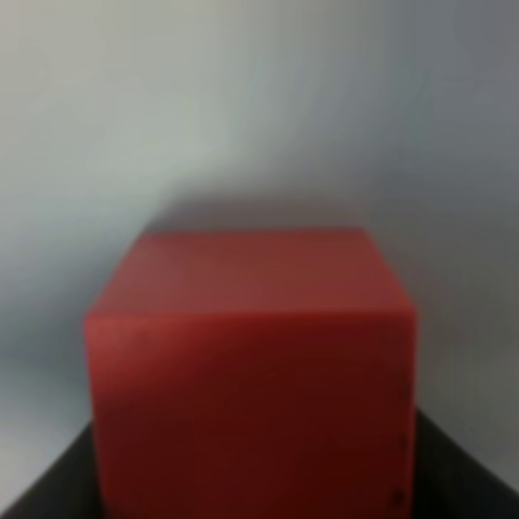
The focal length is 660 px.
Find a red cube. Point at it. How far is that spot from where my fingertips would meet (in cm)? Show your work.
Where the fingertips would meet: at (241, 424), depth ≈ 12.0 cm
Red cube: at (249, 372), depth ≈ 9.0 cm
Ahead = object depth − fingertip depth = 9.0 − 12.0 = -3.0 cm
Right of the fingertips ≈ 0.0 cm
Down from the fingertips ≈ -1.5 cm
Distance = √(ahead² + right² + down²) = √((-3.0)² + 0.0² + (-1.5)²) = 3.4 cm
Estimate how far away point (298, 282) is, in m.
0.098
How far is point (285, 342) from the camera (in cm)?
8.8
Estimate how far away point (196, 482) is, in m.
0.096
